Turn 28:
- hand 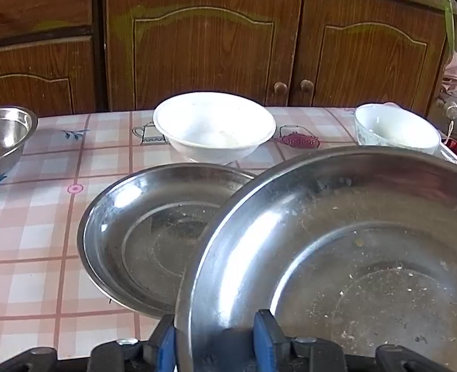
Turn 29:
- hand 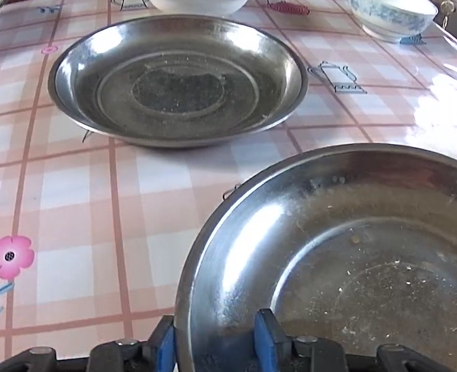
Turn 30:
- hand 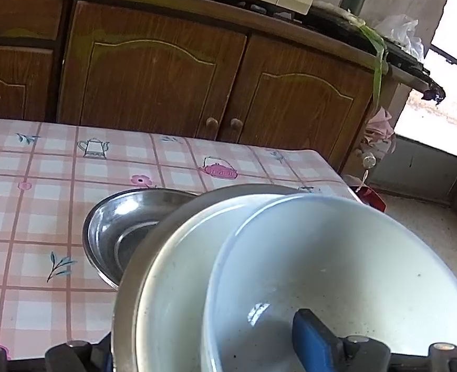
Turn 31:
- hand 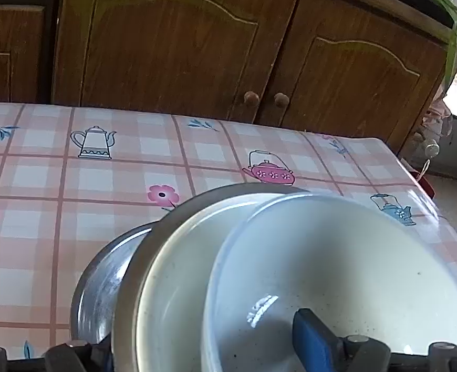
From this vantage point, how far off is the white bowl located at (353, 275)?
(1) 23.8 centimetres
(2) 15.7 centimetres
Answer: (2) 15.7 centimetres
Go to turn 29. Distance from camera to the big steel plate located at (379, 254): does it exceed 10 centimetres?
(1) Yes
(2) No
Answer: (1) Yes
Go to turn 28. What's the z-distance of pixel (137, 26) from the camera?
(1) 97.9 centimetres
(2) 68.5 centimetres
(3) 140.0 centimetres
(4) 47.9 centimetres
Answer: (2) 68.5 centimetres
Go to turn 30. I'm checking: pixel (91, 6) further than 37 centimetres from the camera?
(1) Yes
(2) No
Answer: (1) Yes
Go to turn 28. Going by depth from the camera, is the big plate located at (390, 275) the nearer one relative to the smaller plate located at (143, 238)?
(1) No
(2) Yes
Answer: (2) Yes
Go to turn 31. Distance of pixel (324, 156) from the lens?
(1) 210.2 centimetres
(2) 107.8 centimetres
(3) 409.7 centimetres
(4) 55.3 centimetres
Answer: (4) 55.3 centimetres
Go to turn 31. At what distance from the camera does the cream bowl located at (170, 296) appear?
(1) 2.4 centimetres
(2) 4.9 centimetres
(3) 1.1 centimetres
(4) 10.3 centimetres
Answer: (4) 10.3 centimetres
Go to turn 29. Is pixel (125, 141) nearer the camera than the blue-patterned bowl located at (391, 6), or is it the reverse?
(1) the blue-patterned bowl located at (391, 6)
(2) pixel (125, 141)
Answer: (2) pixel (125, 141)
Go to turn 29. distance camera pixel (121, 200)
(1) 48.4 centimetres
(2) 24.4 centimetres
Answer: (2) 24.4 centimetres
